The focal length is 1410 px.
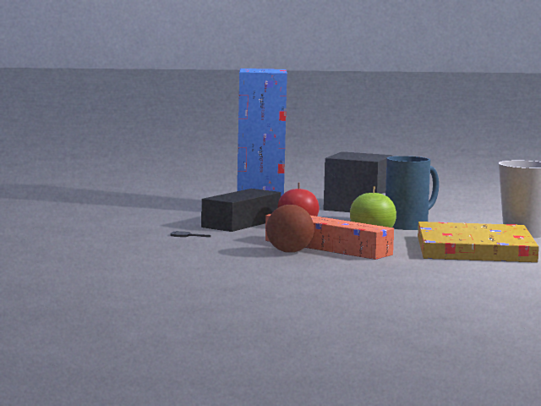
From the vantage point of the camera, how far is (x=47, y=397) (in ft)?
4.218

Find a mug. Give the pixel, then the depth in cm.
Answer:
(411, 189), 215.2 cm

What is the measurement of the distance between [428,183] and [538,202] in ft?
0.565

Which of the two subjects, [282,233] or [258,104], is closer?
[282,233]

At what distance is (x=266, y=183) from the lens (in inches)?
88.72

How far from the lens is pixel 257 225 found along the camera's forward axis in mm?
2169

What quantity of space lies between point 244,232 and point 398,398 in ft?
2.735

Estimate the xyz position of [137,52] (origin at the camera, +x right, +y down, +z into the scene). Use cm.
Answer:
(-50.8, -57.6, 539.9)

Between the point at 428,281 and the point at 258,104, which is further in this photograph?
the point at 258,104

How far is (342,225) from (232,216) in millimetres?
208

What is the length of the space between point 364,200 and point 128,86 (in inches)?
103.24

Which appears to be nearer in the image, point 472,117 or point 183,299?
point 183,299

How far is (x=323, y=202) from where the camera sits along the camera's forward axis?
240.0 cm

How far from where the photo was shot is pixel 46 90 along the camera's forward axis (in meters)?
4.411

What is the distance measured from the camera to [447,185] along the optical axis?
103.34 inches

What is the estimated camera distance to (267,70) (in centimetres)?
226.4

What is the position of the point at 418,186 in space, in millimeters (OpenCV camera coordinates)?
(225, -25, 2154)

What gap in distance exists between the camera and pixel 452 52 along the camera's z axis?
18.482ft
